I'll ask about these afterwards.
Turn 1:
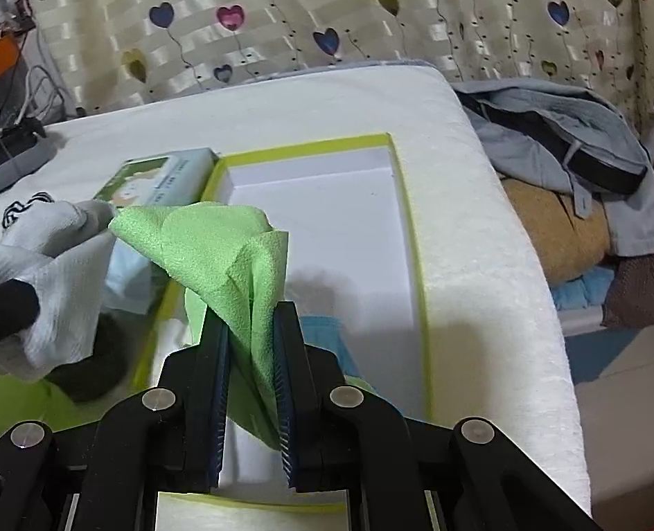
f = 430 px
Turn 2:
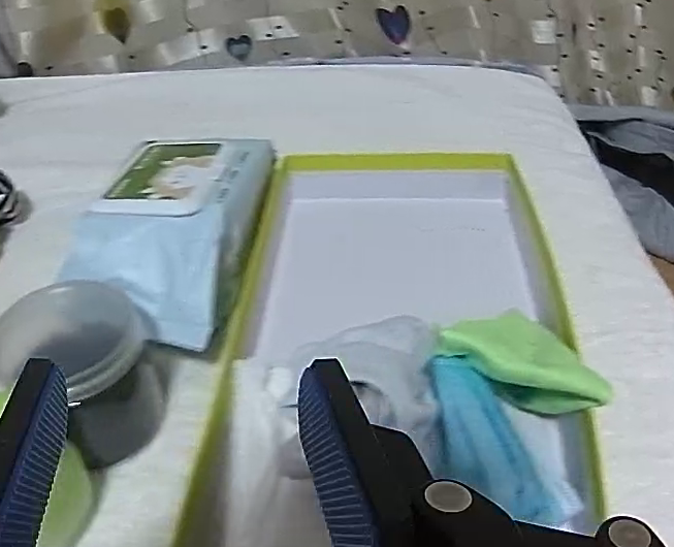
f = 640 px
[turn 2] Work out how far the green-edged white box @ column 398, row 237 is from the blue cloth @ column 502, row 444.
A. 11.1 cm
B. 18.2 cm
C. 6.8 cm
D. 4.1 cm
B. 18.2 cm
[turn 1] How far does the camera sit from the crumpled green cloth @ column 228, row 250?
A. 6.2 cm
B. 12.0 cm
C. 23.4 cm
B. 12.0 cm
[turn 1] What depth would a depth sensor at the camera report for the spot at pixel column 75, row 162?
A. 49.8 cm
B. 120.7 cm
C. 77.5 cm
A. 49.8 cm
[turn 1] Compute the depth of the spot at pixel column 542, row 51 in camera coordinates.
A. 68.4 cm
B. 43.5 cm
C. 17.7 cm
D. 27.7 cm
A. 68.4 cm
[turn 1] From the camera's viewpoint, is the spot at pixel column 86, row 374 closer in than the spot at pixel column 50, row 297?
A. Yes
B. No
B. No
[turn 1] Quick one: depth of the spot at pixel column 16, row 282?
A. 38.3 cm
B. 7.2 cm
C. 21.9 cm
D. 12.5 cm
D. 12.5 cm
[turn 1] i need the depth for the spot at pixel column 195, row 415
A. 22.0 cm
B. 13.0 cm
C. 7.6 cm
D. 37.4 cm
C. 7.6 cm
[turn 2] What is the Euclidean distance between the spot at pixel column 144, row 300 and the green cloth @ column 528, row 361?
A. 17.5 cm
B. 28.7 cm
A. 17.5 cm
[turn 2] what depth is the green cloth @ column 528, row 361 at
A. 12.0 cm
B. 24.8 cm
B. 24.8 cm
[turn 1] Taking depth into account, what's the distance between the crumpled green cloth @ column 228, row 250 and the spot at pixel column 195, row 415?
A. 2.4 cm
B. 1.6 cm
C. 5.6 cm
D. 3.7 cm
C. 5.6 cm
